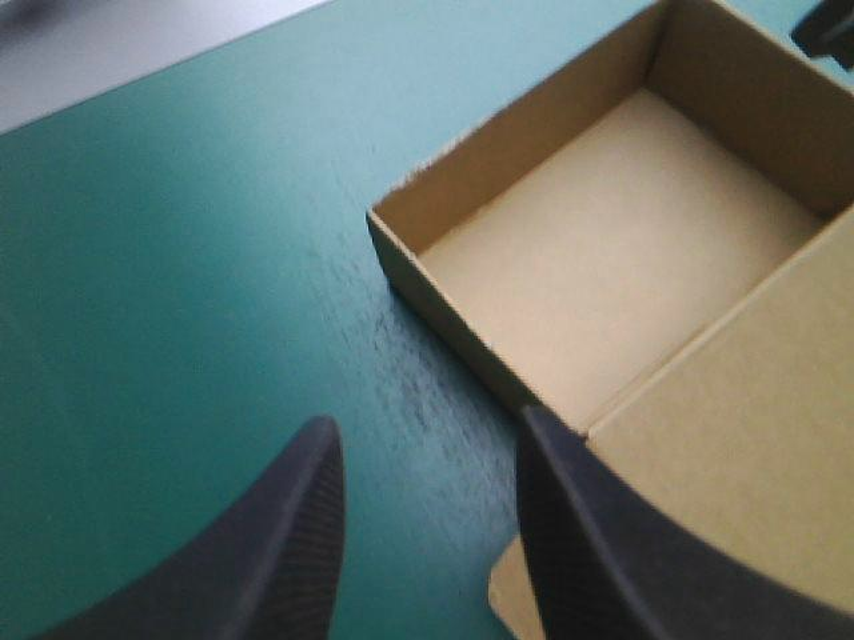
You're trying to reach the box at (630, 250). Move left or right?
Pretty sure it's right.

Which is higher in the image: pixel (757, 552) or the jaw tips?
In the image, the jaw tips appear higher than pixel (757, 552).

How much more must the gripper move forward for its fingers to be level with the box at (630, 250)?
36.7 centimetres forward.

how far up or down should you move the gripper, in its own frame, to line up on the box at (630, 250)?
It's 7.6 centimetres down.

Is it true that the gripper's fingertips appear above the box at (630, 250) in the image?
No.

